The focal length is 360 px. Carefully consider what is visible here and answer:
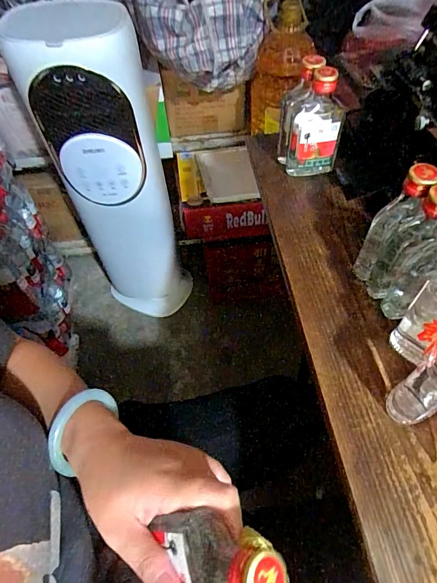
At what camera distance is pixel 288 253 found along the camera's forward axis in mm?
450

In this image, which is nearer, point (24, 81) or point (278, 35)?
point (24, 81)

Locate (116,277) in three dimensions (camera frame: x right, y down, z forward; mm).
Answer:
(-351, -43, 1296)

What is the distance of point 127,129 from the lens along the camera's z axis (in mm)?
819

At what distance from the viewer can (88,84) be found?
73.5cm

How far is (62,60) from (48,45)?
0.026 meters

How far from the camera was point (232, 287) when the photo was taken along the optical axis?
1.241 m

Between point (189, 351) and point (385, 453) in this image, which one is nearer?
point (385, 453)

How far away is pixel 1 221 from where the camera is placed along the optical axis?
952 mm

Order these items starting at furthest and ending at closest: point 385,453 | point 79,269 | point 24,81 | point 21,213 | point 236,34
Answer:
point 79,269 → point 21,213 → point 236,34 → point 24,81 → point 385,453

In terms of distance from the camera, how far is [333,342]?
1.233 feet

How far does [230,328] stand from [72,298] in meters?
0.597

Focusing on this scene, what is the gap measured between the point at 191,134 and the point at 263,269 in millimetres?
484

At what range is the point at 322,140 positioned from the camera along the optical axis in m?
0.496

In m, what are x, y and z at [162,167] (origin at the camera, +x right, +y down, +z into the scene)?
(-0.158, -0.352, 1.098)

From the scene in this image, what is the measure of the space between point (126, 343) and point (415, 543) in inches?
45.24

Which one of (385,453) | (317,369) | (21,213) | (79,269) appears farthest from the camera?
(79,269)

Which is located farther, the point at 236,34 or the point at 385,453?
the point at 236,34

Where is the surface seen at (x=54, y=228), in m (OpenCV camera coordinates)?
(-0.590, -0.222, 1.377)

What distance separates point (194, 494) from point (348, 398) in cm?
18.1

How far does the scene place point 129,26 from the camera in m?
0.770

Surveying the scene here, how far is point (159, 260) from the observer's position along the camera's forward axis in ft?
3.991

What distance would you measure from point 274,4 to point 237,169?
0.366 metres
